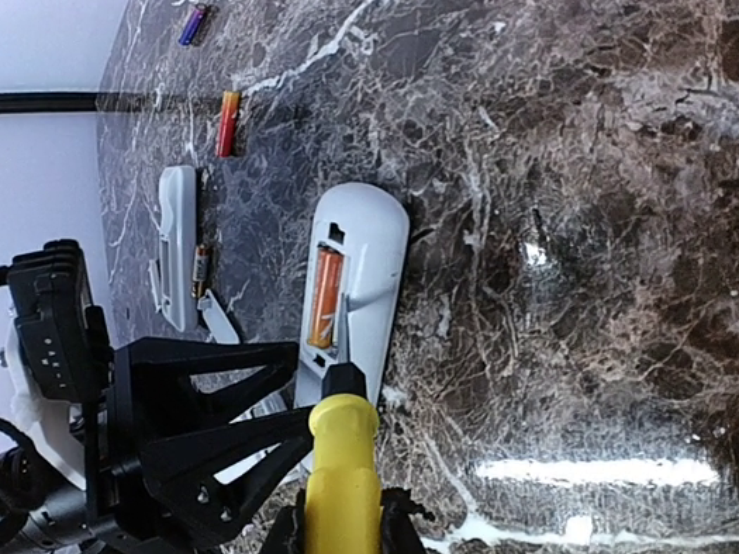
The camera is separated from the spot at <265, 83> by 0.256 metres.
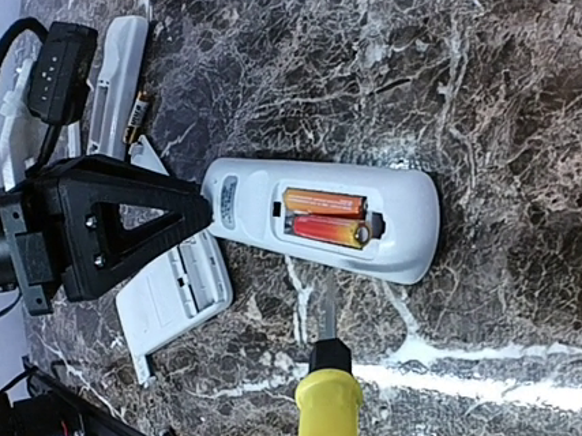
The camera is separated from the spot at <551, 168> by 0.149 metres.
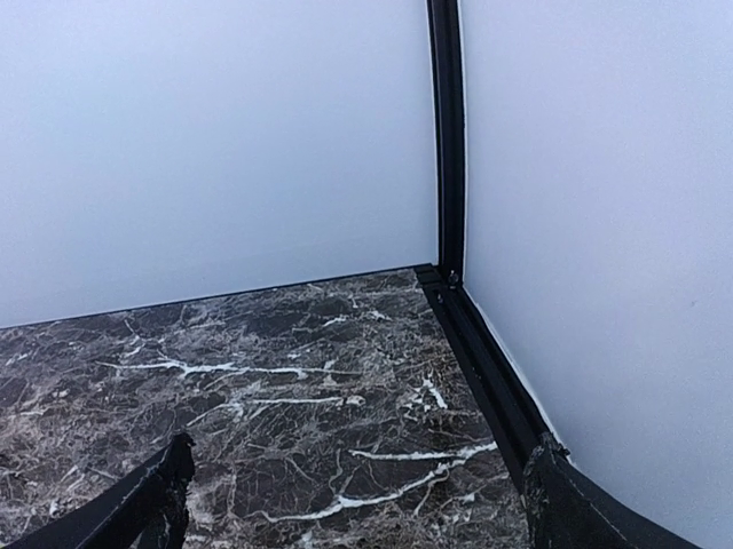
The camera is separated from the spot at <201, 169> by 0.463 metres.
